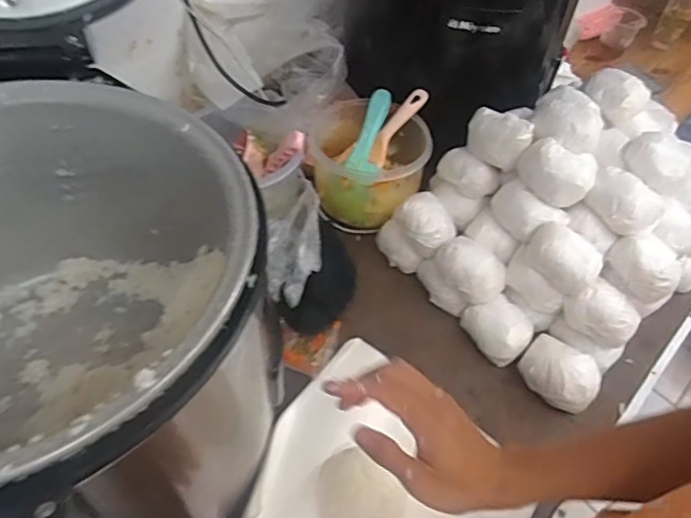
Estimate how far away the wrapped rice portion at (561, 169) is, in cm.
74.8
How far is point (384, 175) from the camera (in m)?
0.808
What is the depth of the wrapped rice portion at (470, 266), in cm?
73.1
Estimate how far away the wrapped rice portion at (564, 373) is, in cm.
69.4
